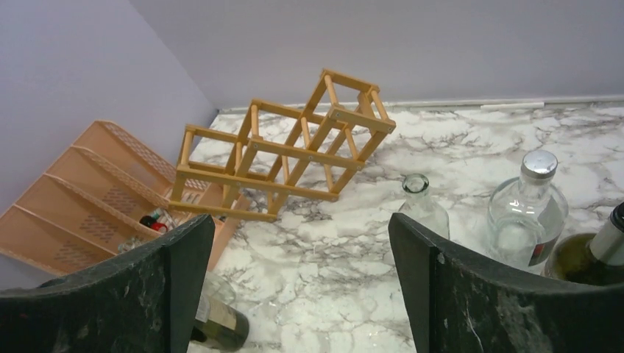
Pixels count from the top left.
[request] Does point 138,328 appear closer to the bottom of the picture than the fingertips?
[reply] Yes.
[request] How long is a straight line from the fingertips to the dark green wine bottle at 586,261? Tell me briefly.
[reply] That's about 31.1 cm.
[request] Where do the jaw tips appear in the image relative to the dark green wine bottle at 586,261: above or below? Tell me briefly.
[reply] The jaw tips appear above the dark green wine bottle at 586,261 in the image.
